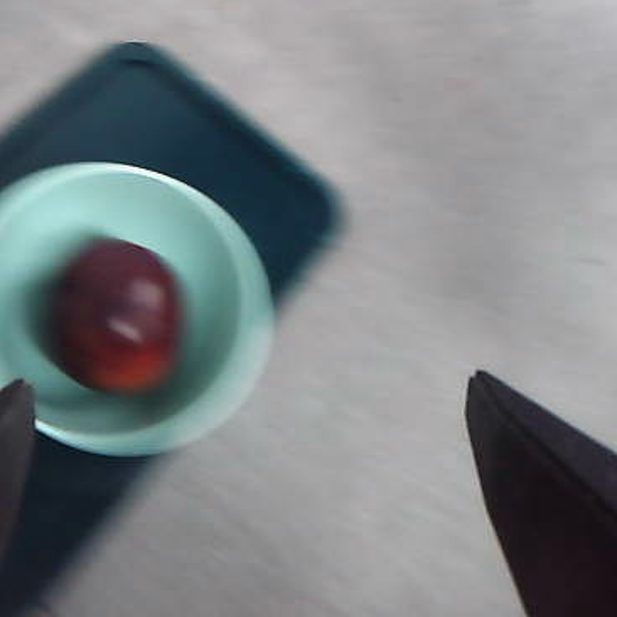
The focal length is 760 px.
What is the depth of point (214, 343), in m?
0.340
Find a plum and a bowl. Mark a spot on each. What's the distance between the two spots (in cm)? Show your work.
Plum: pixel (115, 300), depth ≈ 30.8 cm
Bowl: pixel (32, 228), depth ≈ 33.8 cm
Gap in the image plane ≈ 5.1 cm
Depth gap = 33.8 - 30.8 = 3.0 cm
Total distance = √(gap in the image plane² + depth gap²) = √(5.1² + 3.0²) = 5.9 cm
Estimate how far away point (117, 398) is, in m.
0.341
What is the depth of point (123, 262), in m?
0.318
